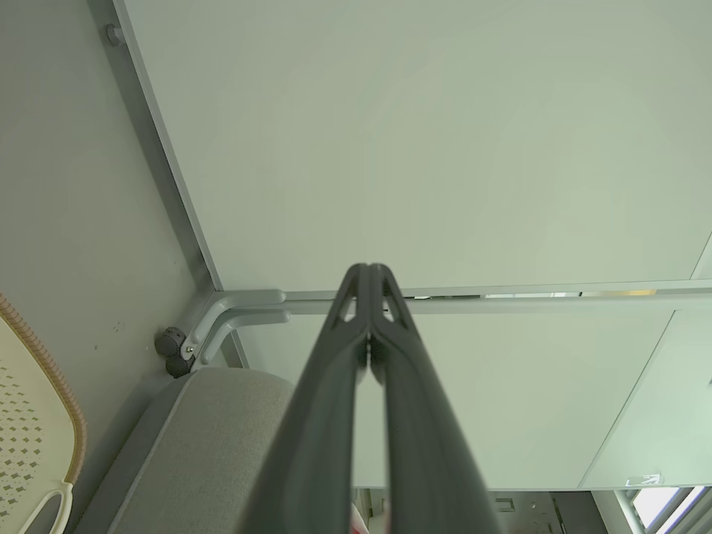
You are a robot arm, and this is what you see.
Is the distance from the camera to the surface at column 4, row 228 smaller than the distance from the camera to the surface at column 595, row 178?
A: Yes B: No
A
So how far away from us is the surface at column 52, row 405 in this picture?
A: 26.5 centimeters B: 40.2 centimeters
B
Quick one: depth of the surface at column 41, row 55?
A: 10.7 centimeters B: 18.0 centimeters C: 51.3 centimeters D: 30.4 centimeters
C
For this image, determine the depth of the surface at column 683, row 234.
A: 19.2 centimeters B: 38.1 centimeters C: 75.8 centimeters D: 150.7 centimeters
C
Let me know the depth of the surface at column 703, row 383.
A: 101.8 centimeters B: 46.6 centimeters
A
